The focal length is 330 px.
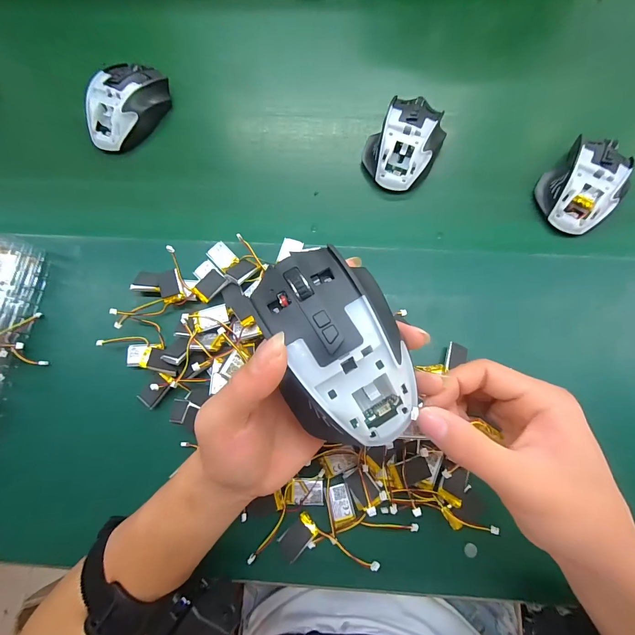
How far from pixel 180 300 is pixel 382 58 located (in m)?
0.61

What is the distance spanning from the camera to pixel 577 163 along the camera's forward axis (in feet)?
1.06

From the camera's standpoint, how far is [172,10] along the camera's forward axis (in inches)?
19.12

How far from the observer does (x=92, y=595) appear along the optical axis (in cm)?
21.1

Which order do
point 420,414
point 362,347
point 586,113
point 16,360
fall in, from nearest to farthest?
1. point 362,347
2. point 420,414
3. point 16,360
4. point 586,113

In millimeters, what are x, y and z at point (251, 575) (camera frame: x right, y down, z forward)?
(-51, 203, 256)

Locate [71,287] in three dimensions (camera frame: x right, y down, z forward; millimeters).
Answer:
(-253, -31, 335)

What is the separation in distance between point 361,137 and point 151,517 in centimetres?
41.0

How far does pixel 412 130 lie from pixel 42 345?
0.43 metres

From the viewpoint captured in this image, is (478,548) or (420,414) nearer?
(420,414)

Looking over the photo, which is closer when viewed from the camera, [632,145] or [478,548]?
[478,548]

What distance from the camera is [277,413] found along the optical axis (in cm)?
19.9

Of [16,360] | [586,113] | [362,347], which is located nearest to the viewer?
[362,347]

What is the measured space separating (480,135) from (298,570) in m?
1.16

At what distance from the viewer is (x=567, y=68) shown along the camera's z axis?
0.80 m

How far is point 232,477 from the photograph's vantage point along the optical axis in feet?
0.59

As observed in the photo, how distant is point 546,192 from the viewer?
0.34 metres

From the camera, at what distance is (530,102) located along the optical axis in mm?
898

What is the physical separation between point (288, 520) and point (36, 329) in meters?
0.30

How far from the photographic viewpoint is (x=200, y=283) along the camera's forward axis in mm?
310

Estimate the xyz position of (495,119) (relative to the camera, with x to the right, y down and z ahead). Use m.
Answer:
(0.525, -0.583, 0.959)

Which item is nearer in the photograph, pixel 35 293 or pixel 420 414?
pixel 420 414

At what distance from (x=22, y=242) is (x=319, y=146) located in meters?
0.32
